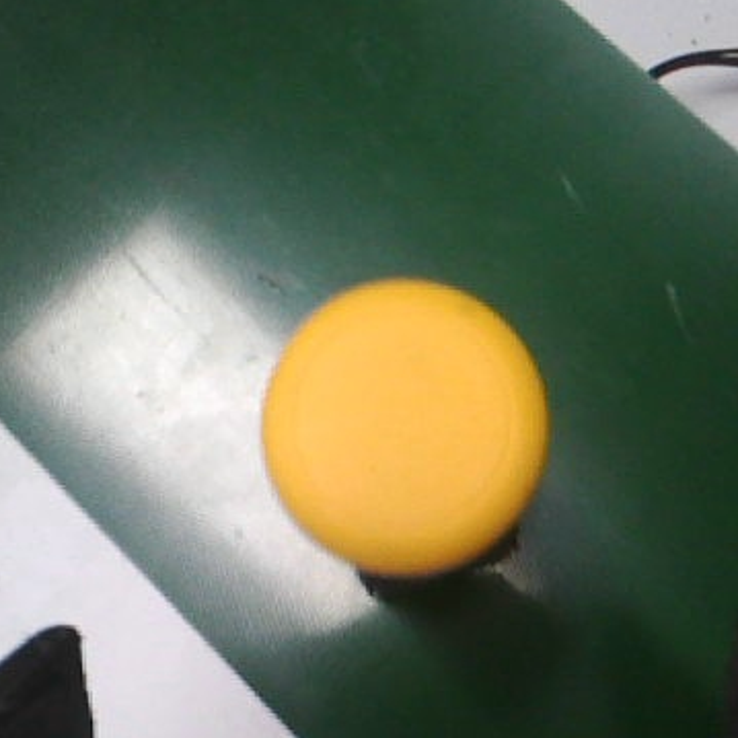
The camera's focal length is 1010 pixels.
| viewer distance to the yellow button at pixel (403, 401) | 0.110 meters. |
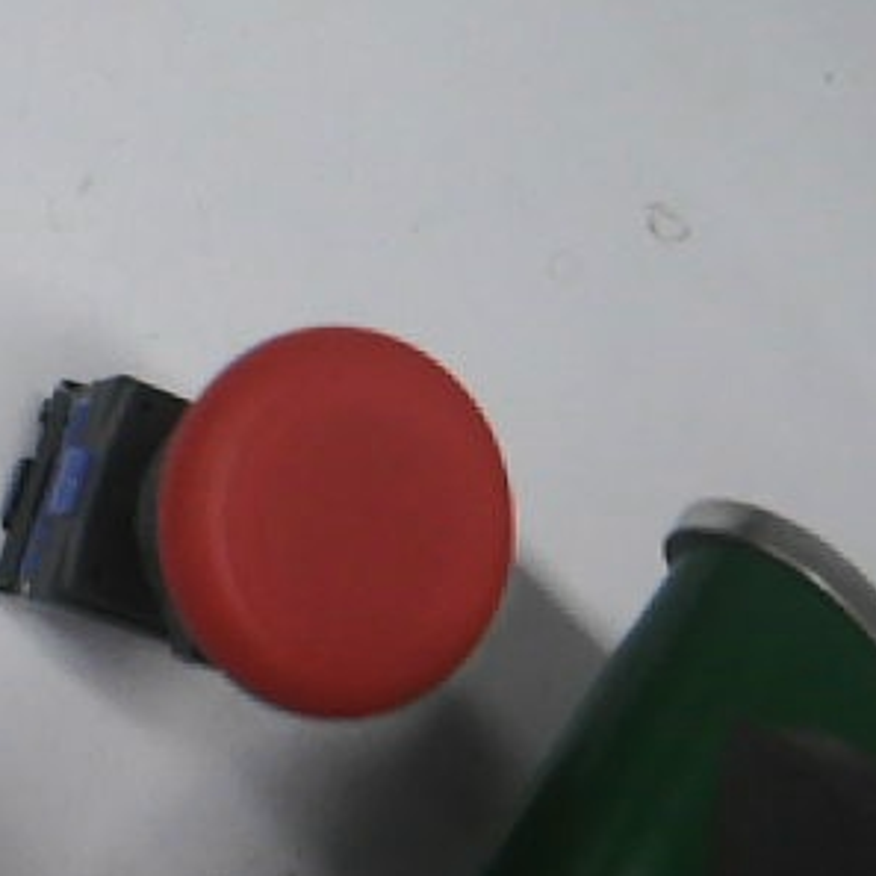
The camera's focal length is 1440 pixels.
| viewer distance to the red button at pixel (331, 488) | 0.144 meters. |
